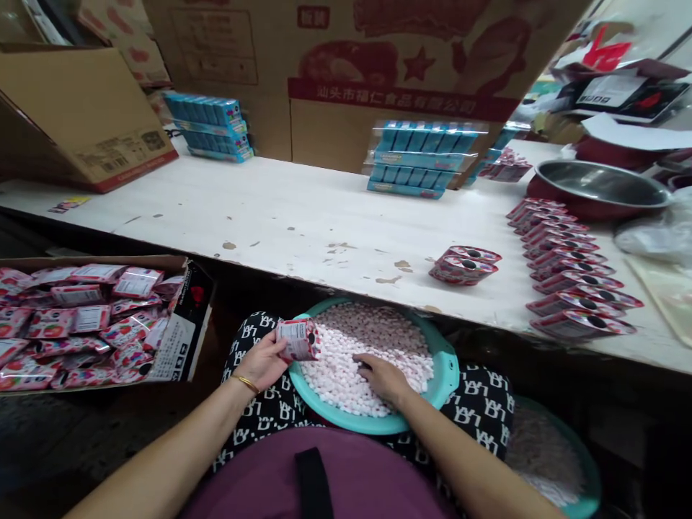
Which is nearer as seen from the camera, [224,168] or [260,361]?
[260,361]

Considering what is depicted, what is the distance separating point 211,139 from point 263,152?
168 millimetres

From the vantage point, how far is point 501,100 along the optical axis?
1.754 feet

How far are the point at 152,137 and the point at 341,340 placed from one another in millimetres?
944

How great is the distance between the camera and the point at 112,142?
551mm

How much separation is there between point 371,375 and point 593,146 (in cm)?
129.5

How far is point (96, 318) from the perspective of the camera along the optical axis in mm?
417

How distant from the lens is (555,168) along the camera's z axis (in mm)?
700

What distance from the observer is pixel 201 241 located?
0.484 metres

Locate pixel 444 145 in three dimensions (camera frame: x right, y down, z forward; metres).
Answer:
(0.229, -0.358, 0.571)

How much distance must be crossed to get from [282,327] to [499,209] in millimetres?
709

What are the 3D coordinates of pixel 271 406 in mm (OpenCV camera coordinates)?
(-118, 308, 345)

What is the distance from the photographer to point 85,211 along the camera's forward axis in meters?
0.516

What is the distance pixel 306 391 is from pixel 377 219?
512 mm

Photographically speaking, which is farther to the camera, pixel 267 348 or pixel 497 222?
pixel 497 222

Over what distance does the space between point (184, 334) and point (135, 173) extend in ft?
2.236

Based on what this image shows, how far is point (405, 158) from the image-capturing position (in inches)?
23.84

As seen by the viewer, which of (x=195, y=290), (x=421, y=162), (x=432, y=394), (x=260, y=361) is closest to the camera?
(x=260, y=361)

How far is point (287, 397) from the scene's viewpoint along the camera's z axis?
37.4cm

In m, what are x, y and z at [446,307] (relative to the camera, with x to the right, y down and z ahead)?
(0.176, 0.113, 0.425)

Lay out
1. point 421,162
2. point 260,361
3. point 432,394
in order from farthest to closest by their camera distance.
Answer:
1. point 421,162
2. point 432,394
3. point 260,361

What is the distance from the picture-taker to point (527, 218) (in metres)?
0.590
